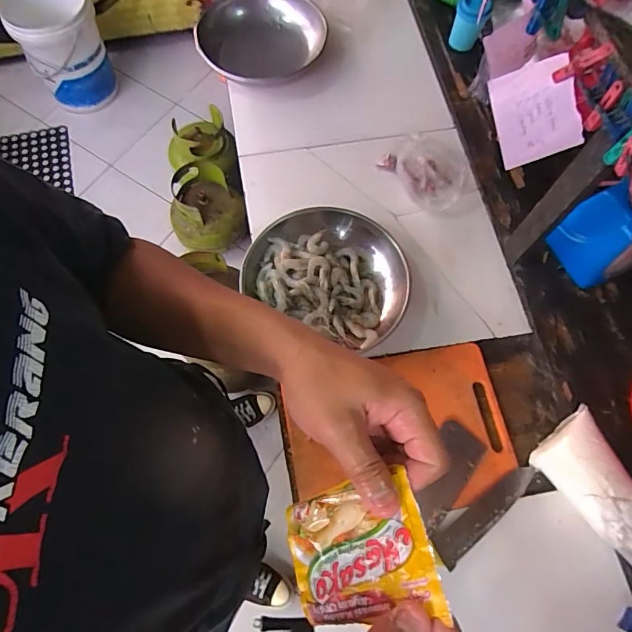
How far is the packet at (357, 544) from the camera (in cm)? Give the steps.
Edges: (400, 465), (445, 625)
Real size ≈ 10.0 cm
Size in the image = √((445 - 400)² + (625 - 465)²) = 166 px
Focal length ≈ 430 px
Depth = focal length · real size / size in the image = 430 · 10.0 / 166 = 25.9 cm
